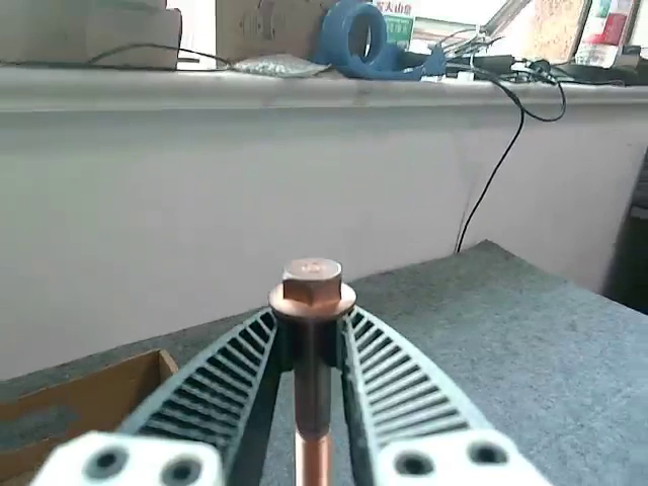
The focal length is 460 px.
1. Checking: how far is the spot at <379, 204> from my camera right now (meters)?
~0.576 m
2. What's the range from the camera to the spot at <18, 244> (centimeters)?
~36.2 cm
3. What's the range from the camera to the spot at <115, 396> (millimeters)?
~330 mm
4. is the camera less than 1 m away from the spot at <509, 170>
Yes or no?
yes
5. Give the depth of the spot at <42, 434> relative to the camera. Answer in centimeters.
~33.8 cm
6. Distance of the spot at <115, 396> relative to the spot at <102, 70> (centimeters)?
~23.8 cm
